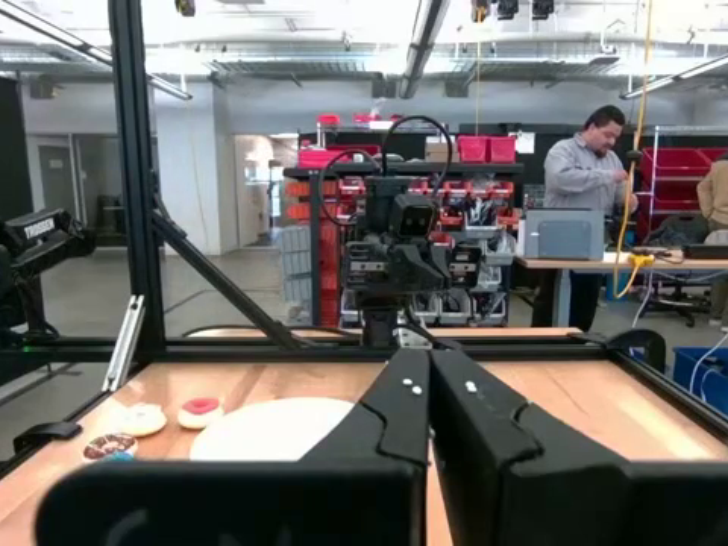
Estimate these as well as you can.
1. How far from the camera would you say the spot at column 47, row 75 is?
4.79 metres from the camera.
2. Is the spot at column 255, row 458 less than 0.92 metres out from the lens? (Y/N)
Y
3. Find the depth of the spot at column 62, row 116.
Estimated at 4.85 metres.
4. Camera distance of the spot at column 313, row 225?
Somewhere near 2.50 metres.
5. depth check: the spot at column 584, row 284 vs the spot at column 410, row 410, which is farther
I think the spot at column 584, row 284.
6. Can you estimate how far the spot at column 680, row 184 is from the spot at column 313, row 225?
Straight line: 2.69 metres.
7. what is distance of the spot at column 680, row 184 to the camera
It's about 3.41 metres away.
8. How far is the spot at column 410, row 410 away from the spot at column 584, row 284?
Somewhere around 2.51 metres.
